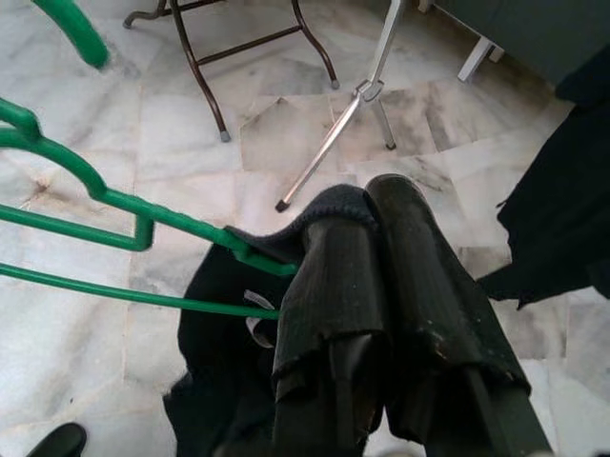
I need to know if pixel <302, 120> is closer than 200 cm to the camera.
yes
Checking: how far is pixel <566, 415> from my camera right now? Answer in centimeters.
88.1
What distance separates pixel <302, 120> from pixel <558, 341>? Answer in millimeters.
929
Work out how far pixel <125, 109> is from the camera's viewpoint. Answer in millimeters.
1118
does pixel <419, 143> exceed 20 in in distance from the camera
yes
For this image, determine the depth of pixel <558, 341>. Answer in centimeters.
97.1
